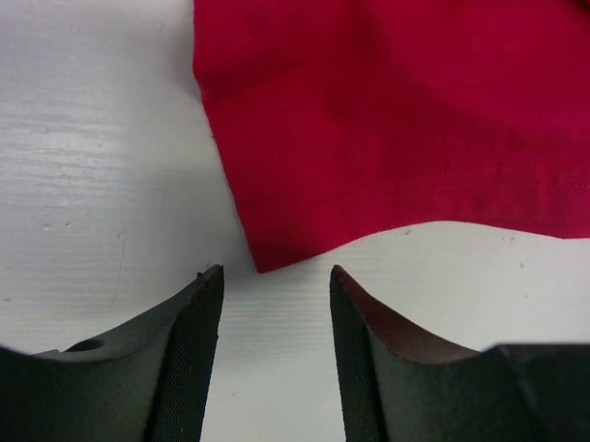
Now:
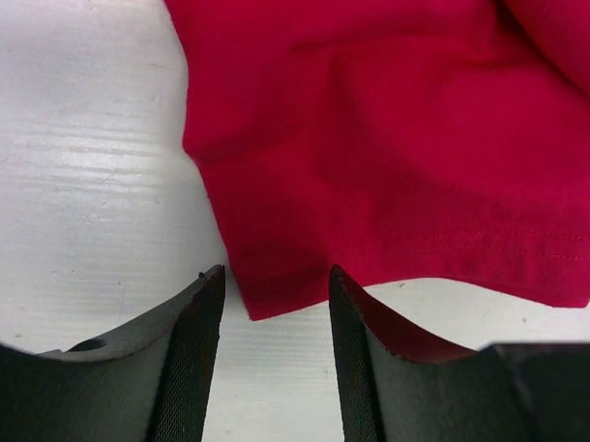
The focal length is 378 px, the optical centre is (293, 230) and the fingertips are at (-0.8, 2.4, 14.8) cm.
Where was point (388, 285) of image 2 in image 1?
[395, 232]
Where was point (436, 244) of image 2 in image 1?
[448, 182]
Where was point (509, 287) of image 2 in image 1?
[519, 223]
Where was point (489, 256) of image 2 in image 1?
[501, 192]
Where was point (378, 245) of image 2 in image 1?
[388, 187]
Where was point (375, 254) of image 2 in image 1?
[385, 197]
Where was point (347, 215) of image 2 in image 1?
[356, 157]
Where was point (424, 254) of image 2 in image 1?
[434, 195]
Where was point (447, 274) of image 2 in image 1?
[457, 215]
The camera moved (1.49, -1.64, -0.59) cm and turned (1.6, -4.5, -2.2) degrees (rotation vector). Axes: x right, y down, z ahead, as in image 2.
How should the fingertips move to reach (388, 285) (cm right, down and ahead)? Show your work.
Same point in image 1: (395, 232)
Lens distortion: small
Corrected for the turn = (395, 232) rotated by (-1.6, 4.5, 2.2) degrees = (427, 247)
Disparity in x = 427 - 388 = 39 px
Pixels from centre = 427 - 293 = 134 px
Depth = (focal length · move right - pixels from centre · move ahead) / disparity = (378 · 1.49 - 134 · (-0.59)) / 39 = (563.22 - (-79.06)) / 39 = 642.28 / 39 = 16.5 cm
Right of the camera = (x - centre x) · depth / focal length = (388 - 293) · 16.5 / 378 = 4.1 cm
Down from the camera = (y - centre y) · depth / focal length = (285 - 230) · 16.5 / 378 = 2.4 cm
From the fingertips = (right, down, depth) - fingertips = (4.1, 2.4, 16.5) - (-0.8, 2.4, 14.8) = (4.9, 0.0, 1.7) cm
Between the fingers? maybe
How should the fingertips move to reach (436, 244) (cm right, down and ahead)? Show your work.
Same point in image 1: (448, 182)
Lens distortion: small
Corrected for the turn = (448, 182) rotated by (-1.6, 4.5, 2.2) degrees = (485, 198)
Disparity in x = 485 - 436 = 49 px
Pixels from centre = 485 - 293 = 192 px
Depth = (focal length · move right - pixels from centre · move ahead) / disparity = (378 · 1.49 - 192 · (-0.59)) / 49 = (563.22 - (-113.28)) / 49 = 676.5 / 49 = 13.8 cm
Right of the camera = (x - centre x) · depth / focal length = (436 - 293) · 13.8 / 378 = 5.2 cm
Down from the camera = (y - centre y) · depth / focal length = (244 - 230) · 13.8 / 378 = 0.5 cm
From the fingertips = (right, down, depth) - fingertips = (5.2, 0.5, 13.8) - (-0.8, 2.4, 14.8) = (6.0, -1.9, -1.0) cm
Between the fingers? no
